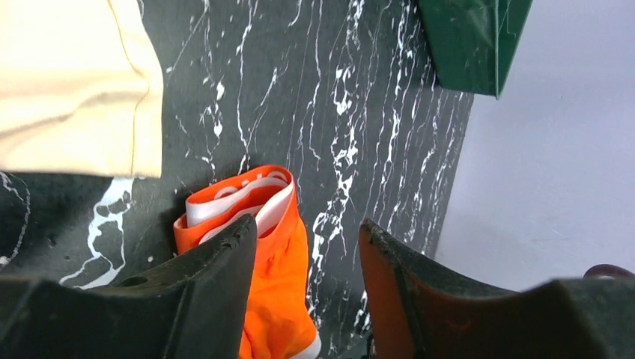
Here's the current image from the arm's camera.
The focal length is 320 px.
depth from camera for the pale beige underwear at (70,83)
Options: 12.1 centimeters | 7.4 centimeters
12.1 centimeters
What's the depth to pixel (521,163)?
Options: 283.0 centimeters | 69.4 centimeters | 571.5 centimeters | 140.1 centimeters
69.4 centimeters
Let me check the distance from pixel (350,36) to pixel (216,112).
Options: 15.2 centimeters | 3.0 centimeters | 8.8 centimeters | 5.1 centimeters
15.2 centimeters
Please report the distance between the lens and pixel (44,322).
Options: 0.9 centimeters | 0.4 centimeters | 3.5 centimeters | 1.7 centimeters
3.5 centimeters
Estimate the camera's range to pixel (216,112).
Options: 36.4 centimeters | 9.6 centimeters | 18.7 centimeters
18.7 centimeters
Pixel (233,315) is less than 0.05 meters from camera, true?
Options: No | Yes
No
